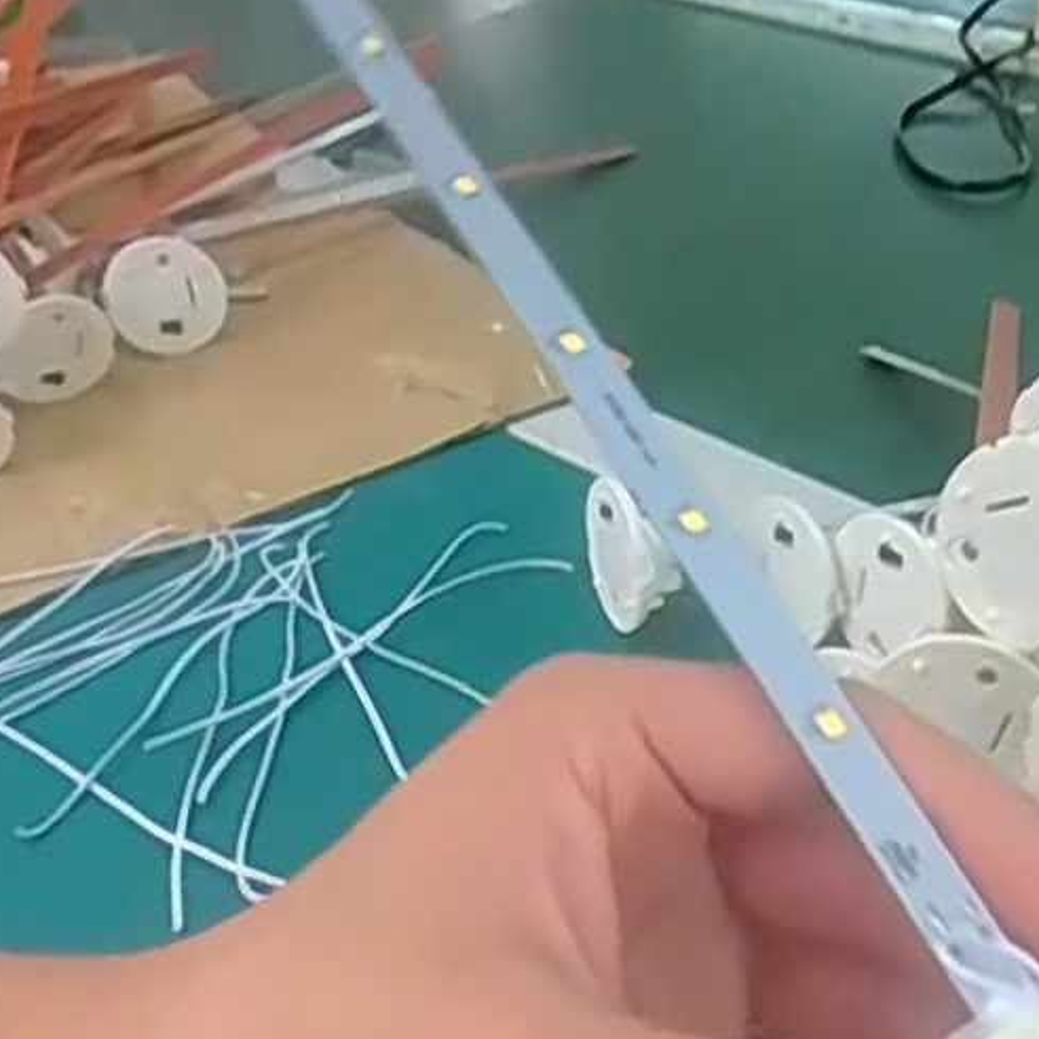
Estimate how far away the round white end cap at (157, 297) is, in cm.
47.9
